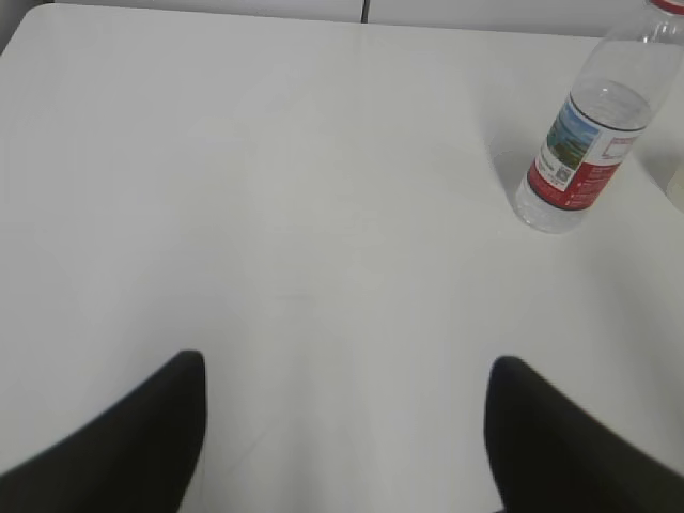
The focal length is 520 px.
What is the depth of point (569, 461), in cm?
8.3
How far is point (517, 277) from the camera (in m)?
0.442
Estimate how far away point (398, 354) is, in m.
0.386
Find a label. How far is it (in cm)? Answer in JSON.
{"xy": [583, 150], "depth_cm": 39.1}
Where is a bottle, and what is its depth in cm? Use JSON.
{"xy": [621, 88], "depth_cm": 35.2}
